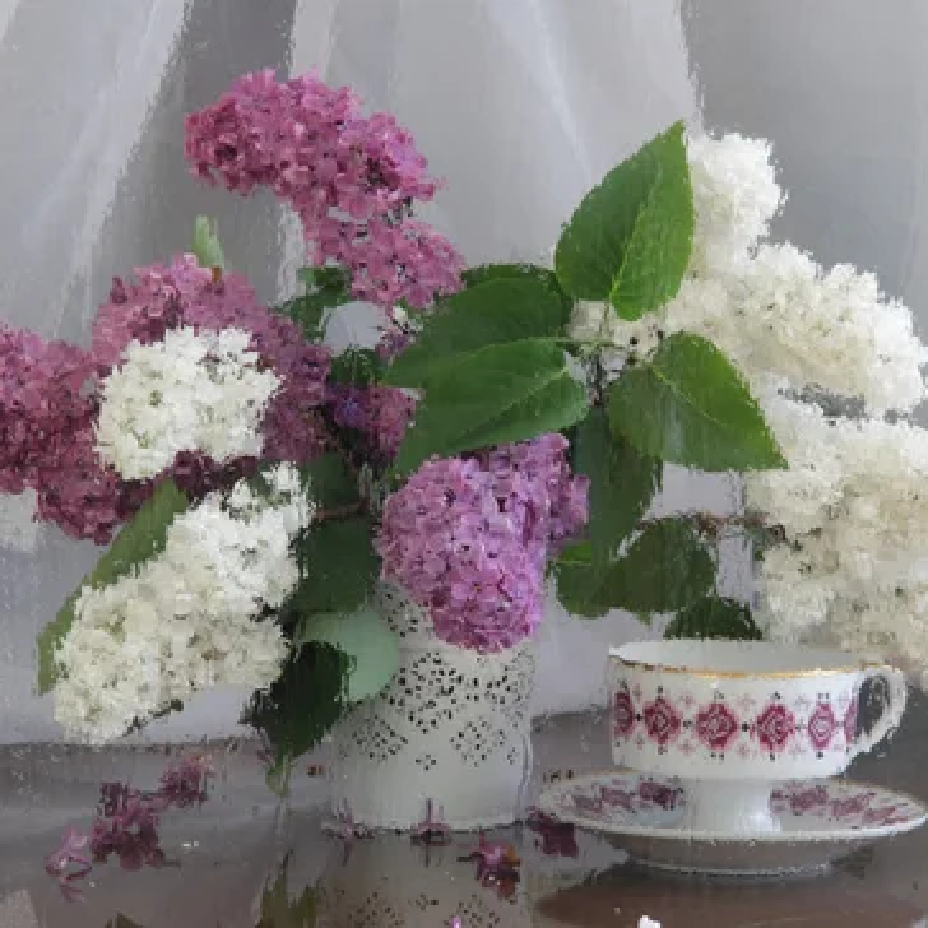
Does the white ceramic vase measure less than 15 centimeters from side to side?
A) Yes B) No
A
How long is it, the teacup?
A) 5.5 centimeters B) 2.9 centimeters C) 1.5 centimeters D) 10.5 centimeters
D
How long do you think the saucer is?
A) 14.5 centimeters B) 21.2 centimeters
A
